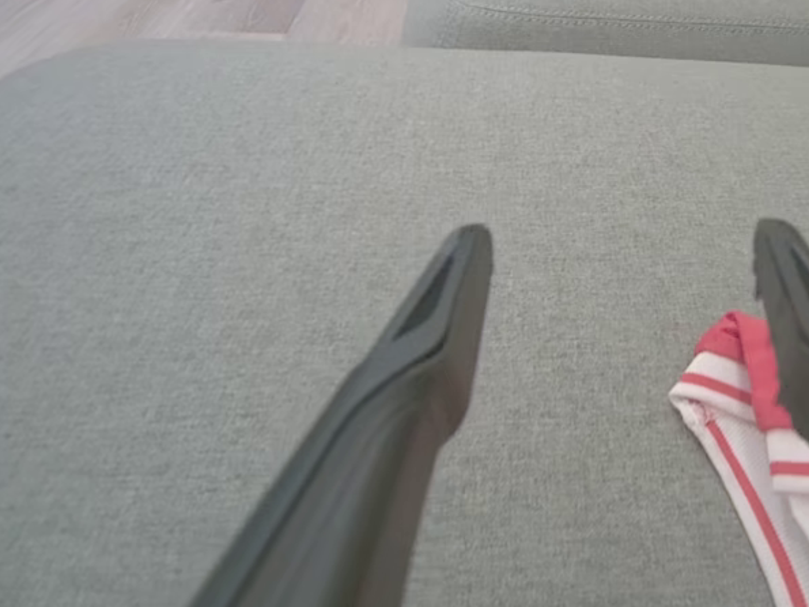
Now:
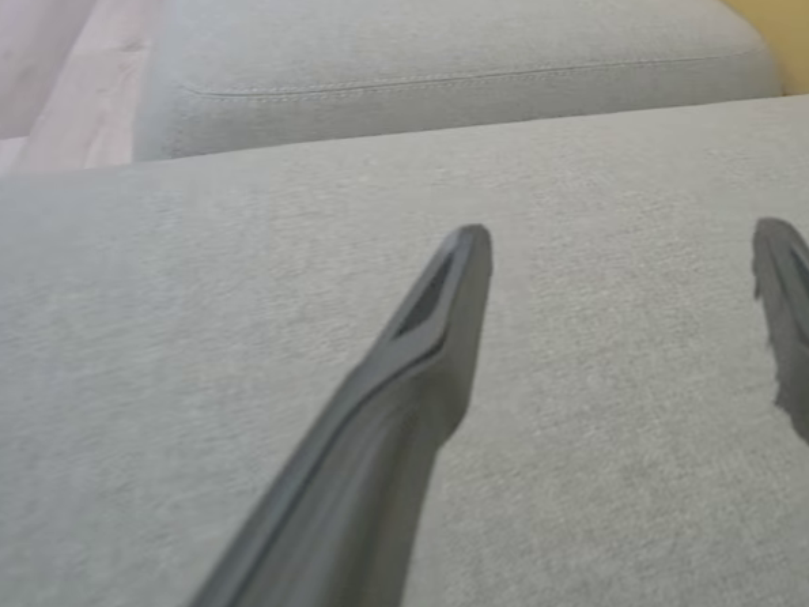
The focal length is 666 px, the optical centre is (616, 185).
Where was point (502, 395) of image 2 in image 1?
[736, 241]
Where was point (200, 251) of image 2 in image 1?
[505, 109]
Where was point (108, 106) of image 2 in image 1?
[348, 19]
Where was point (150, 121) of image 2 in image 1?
[424, 24]
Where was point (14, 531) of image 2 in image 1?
[410, 252]
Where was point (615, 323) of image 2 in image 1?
out of view
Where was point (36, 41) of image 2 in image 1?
out of view
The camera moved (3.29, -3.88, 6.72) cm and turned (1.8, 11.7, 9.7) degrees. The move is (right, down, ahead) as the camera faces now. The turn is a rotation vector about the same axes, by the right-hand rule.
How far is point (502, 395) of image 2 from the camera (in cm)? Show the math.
Same point in image 1: (736, 241)
Lens distortion: small
With the camera's turn undone = (736, 241) rotated by (-1.8, -11.7, -9.7) degrees = (609, 252)
Parallax in y = 252 − 395 = -143 px
Pixels from centre = 252 − 185 = 67 px
Depth = (focal length × move down − pixels from centre × move ahead) / parallax = (666 × (-3.88) − 67 × 6.72) / (-143) = (-2584.08 − 450.24) / (-143) = -3034.32 / (-143) = 21.2 cm
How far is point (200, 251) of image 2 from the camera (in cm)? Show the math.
Same point in image 1: (505, 109)
Lens distortion: small
With the camera's turn undone = (505, 109) rotated by (-1.8, -11.7, -9.7) degrees = (349, 159)
Parallax in x = 349 − 200 = 149 px
Pixels from centre = 349 − 616 = -267 px
Depth = (focal length × move right − pixels from centre × move ahead) / parallax = (666 × 3.29 − (-267) × 6.72) / 149 = (2191.14 − (-1794.24)) / 149 = 3985.38 / 149 = 26.7 cm
